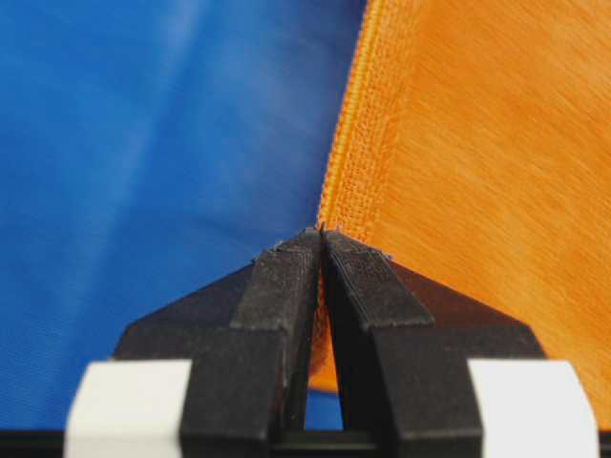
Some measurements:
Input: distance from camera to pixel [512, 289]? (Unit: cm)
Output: 19.2 centimeters or so.
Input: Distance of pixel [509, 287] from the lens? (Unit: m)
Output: About 0.192 meters.
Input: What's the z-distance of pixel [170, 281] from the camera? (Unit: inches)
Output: Somewhere near 7.5 inches.
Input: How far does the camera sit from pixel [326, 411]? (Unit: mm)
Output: Somewhere near 189 millimeters.
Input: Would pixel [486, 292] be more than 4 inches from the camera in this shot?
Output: Yes
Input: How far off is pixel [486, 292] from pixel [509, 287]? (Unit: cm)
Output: Straight line: 0.8 centimeters.
